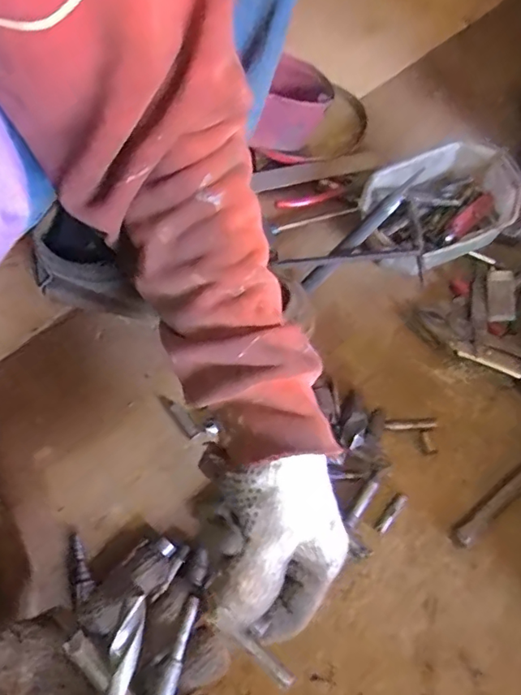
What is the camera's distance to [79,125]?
0.273 meters

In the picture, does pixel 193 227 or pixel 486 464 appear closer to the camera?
pixel 193 227

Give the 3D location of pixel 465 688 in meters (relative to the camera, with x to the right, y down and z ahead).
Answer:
(0.157, 0.262, 0.382)

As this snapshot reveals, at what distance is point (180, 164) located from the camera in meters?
0.283

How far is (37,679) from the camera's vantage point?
28.1 cm

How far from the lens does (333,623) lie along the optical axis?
411mm

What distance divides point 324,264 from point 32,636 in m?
0.426

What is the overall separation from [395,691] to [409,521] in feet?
0.430

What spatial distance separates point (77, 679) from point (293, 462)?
0.564 feet

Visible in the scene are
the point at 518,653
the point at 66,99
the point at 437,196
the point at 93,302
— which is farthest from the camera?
the point at 437,196

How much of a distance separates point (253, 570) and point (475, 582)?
25.2 cm

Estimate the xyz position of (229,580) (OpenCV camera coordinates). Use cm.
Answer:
(-1.7, 12.8, 27.8)

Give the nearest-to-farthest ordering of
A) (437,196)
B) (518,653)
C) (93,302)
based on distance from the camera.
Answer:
(518,653), (93,302), (437,196)

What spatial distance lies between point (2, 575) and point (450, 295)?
1.674 ft

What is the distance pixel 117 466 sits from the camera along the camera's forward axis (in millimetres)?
482

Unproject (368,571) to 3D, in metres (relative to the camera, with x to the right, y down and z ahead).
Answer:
(0.094, 0.194, 0.435)

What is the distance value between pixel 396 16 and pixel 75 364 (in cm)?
105.7

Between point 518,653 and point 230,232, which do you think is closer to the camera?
point 230,232

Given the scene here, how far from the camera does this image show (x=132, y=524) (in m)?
0.452

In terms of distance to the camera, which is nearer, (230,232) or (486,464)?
(230,232)

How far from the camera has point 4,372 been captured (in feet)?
1.709

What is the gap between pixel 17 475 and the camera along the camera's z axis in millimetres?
454

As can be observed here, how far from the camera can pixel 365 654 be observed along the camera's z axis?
39.9 cm
